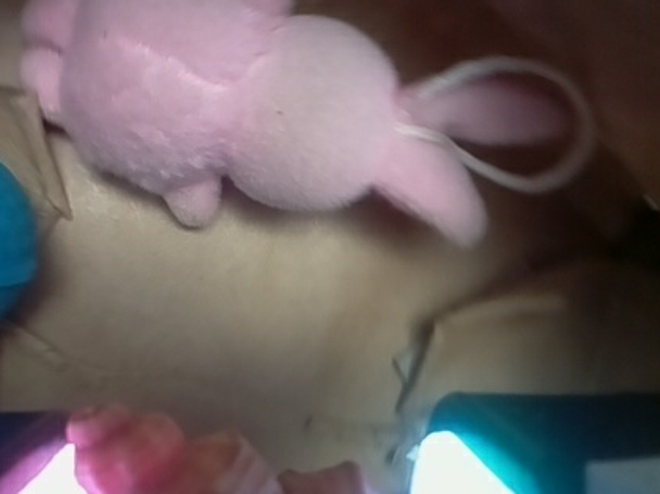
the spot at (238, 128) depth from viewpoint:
10 centimetres
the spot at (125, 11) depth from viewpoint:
9 centimetres
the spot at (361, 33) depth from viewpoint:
10 centimetres
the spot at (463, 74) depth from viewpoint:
11 centimetres
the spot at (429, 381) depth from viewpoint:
15 centimetres
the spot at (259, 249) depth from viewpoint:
13 centimetres
